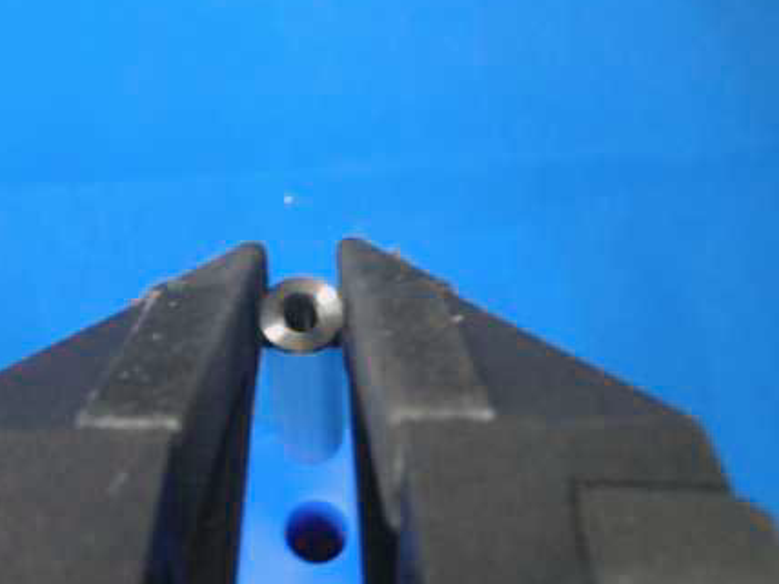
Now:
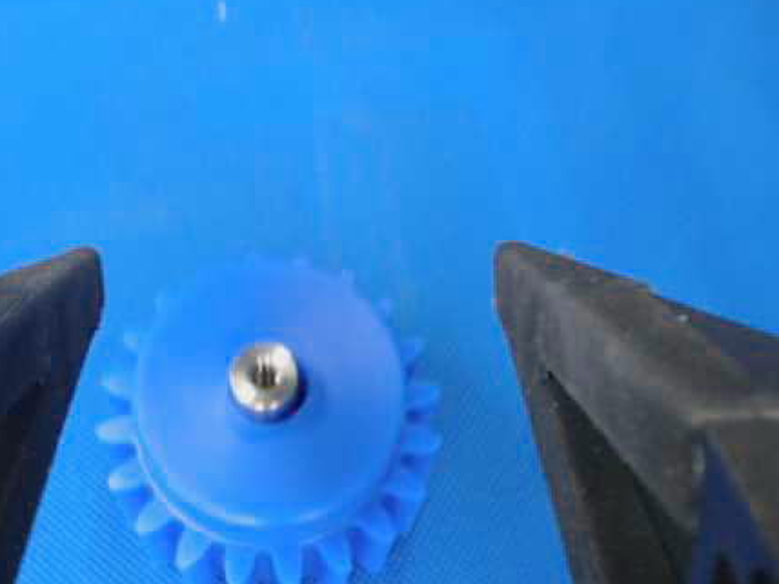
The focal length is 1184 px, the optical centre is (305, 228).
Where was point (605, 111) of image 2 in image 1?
[616, 291]
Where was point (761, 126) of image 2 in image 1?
[754, 309]
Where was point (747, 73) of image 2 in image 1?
[742, 261]
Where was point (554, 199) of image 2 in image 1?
hidden
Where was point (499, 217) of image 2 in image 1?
hidden
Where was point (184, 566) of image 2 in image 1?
out of view
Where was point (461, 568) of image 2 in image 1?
out of view
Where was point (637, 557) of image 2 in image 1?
on the gripper
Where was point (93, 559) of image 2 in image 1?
out of view
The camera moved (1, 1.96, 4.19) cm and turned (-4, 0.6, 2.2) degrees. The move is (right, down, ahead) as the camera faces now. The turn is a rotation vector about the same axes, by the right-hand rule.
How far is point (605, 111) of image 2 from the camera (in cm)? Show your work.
Match in image 1: (616, 291)
Lens distortion: small
Corrected for the turn = (616, 291) rotated by (4, -0.6, -2.2) degrees = (603, 197)
Shift in y = 197 - 111 = 86 px
Pixels from centre = 197 - 228 = -31 px
Depth = (focal length × move down - pixels from centre × move ahead) / shift = (1184 × 1.96 - (-31) × 4.19) / 86 = (2320.64 - (-129.89)) / 86 = 2450.53 / 86 = 28.5 cm
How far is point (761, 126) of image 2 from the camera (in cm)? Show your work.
Match in image 1: (754, 309)
Lens distortion: small
Corrected for the turn = (754, 309) rotated by (4, -0.6, -2.2) degrees = (740, 209)
Shift in y = 209 - 126 = 83 px
Pixels from centre = 209 - 228 = -19 px
Depth = (focal length × move down - pixels from centre × move ahead) / shift = (1184 × 1.96 - (-19) × 4.19) / 83 = (2320.64 - (-79.61)) / 83 = 2400.25 / 83 = 28.9 cm
